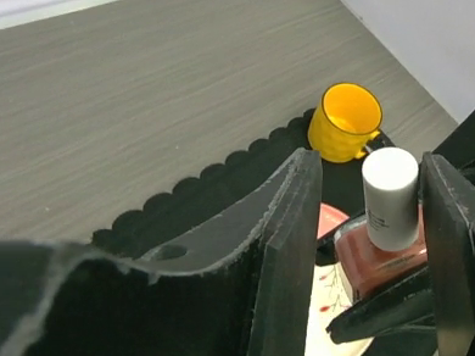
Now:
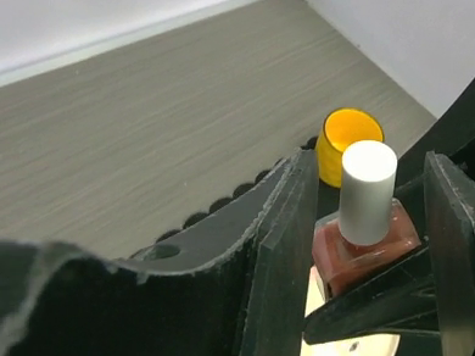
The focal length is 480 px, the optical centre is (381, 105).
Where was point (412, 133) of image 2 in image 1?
[410, 112]
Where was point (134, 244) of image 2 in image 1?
[122, 204]
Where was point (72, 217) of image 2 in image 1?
[60, 172]
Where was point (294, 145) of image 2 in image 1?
[290, 116]
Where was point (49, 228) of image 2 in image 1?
[36, 182]
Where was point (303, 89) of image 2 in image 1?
[303, 59]
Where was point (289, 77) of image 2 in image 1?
[289, 46]
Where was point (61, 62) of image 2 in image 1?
[56, 12]
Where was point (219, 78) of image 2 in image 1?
[218, 41]
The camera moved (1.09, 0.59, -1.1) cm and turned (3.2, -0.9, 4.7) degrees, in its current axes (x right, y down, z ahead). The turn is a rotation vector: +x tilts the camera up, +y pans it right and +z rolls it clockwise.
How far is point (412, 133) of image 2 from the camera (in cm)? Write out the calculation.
In image 1: (410, 112)
Lens distortion: small
Corrected for the turn = (410, 112) rotated by (-3.2, 0.9, -4.7) degrees = (419, 136)
Parallax in x = 419 − 412 = 7 px, too small to triangulate
Depth ≈ 82.9 cm
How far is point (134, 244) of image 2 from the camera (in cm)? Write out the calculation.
In image 1: (122, 204)
Lens distortion: small
Corrected for the turn = (122, 204) rotated by (-3.2, 0.9, -4.7) degrees = (138, 252)
Parallax in y = 252 − 244 = 8 px, too small to triangulate
Depth ≈ 56.1 cm
